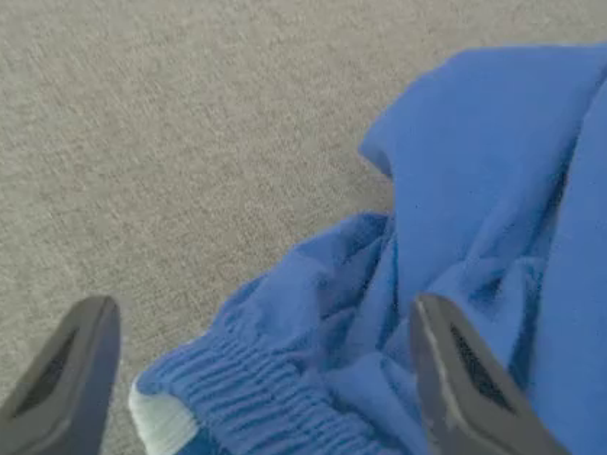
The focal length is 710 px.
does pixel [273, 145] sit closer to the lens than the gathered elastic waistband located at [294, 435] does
no

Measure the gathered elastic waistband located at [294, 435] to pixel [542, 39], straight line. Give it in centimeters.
Straight line: 22.6 centimeters.

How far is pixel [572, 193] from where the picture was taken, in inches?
6.1 inches from the camera.

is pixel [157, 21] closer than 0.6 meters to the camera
yes

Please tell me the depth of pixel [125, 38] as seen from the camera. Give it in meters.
Roughly 0.238 meters.

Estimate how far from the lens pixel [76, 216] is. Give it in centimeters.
That's 19.0 centimeters.

